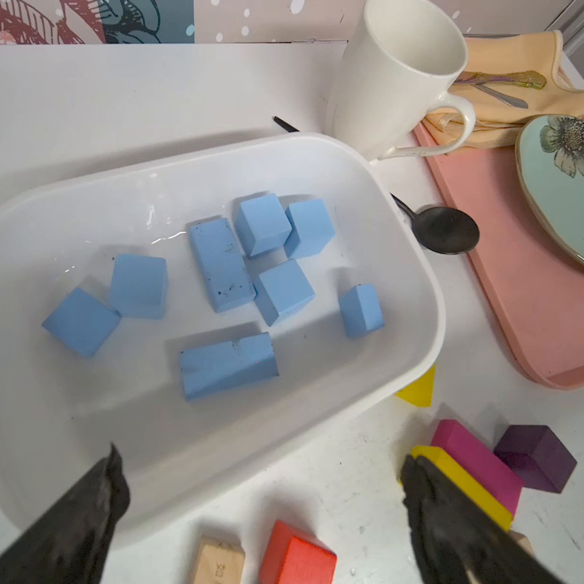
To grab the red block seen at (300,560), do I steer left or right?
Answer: right
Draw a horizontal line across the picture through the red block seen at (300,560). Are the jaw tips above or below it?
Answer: above
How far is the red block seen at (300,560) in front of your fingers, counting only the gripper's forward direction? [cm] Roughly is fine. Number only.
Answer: 3
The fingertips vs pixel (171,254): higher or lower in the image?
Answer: lower
